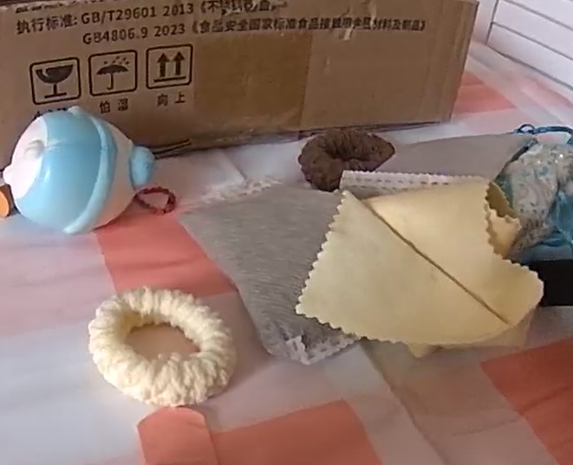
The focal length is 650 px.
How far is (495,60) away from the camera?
18.82 inches

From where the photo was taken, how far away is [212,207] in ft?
0.83

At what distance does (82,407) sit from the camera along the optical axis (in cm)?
18.0

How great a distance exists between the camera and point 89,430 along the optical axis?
0.568ft

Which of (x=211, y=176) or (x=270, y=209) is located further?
(x=211, y=176)

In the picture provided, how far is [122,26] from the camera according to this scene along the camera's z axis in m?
0.25

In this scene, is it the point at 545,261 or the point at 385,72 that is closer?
the point at 545,261

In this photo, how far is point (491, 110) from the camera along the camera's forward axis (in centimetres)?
39.2

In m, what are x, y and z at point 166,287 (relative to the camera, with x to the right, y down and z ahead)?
(-0.043, 0.019, 0.227)

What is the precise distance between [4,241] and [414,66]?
21.5 cm

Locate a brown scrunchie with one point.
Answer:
[345,158]

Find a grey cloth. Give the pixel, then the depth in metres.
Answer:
[271, 249], 0.224 metres

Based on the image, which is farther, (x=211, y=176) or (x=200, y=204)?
(x=211, y=176)

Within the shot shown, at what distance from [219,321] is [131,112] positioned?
0.12m

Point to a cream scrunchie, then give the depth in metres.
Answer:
[160,346], 0.196 metres

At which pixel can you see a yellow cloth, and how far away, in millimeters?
[427,275], 203 millimeters

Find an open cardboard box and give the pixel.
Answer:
[202,41]

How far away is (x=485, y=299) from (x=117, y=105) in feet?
0.56

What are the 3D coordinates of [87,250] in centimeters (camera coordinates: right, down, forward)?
(-7.5, 0.6, 23.7)

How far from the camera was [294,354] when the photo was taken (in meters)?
0.20

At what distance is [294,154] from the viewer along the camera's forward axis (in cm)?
31.2

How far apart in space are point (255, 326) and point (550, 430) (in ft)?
0.34
